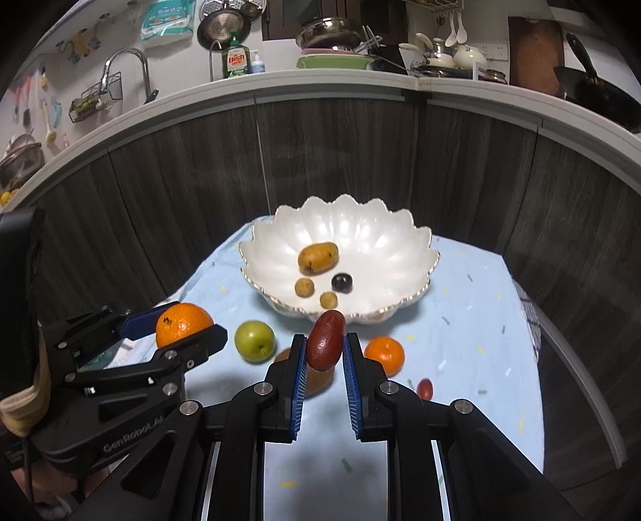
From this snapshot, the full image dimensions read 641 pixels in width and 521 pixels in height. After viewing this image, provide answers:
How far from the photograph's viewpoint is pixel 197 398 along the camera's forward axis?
23.2cm

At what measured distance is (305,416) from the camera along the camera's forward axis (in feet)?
0.735

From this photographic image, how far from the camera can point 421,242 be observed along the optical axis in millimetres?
353

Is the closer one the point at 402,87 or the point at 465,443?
the point at 465,443

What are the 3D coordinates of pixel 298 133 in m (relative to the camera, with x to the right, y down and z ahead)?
(-0.060, -0.344, 0.519)

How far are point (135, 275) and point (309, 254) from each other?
2.015ft

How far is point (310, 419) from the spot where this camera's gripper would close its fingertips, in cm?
14.2

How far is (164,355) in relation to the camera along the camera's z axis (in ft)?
0.341

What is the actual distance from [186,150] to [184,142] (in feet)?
0.073

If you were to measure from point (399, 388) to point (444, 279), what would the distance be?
0.336 m

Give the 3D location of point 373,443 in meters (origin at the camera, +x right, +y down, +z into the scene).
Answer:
(0.049, 0.160, 0.197)

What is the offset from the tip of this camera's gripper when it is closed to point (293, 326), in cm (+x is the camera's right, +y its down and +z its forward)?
(-4.1, 2.7, 18.7)

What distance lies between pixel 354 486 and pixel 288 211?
0.413 m

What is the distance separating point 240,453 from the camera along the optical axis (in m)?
0.050

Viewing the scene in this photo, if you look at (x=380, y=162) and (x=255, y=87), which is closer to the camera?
(x=255, y=87)

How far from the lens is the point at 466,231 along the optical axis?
52.6cm

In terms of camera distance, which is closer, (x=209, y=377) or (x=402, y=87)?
(x=209, y=377)

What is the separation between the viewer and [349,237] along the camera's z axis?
44.3 cm

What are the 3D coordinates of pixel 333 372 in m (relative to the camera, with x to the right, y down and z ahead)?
(0.010, 0.096, 0.237)

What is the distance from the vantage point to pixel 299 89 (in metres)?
0.449

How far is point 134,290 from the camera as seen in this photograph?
63.3 cm

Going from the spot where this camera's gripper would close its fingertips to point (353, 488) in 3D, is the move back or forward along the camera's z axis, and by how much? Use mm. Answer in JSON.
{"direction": "forward", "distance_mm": 33}

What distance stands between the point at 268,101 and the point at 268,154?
0.443 ft

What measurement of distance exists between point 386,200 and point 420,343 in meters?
0.535

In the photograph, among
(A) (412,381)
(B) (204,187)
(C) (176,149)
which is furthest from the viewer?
(B) (204,187)

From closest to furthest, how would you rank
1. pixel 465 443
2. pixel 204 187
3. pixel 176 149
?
pixel 465 443
pixel 176 149
pixel 204 187

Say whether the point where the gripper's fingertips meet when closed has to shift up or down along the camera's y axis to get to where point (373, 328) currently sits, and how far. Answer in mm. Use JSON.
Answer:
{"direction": "down", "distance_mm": 28}
